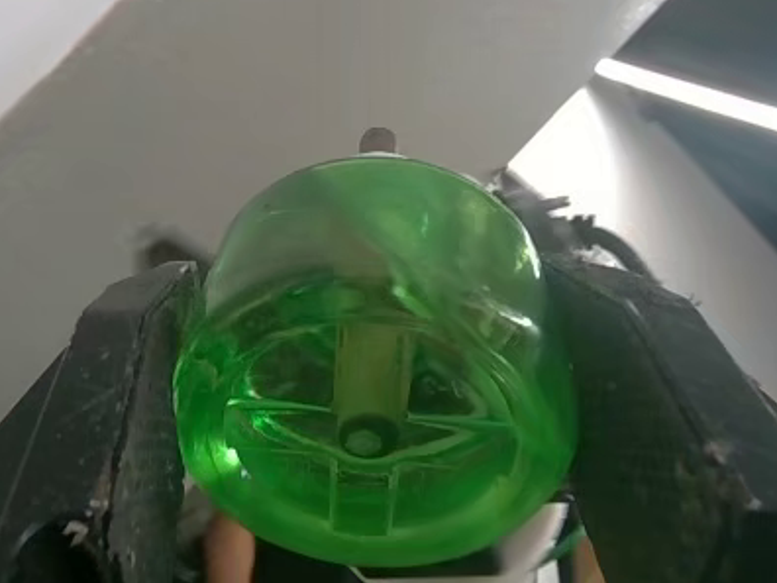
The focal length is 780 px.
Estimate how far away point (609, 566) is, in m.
0.080
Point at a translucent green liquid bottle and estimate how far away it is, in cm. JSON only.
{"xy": [373, 383], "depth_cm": 8.4}
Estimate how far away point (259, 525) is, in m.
0.094
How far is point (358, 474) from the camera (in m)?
0.090
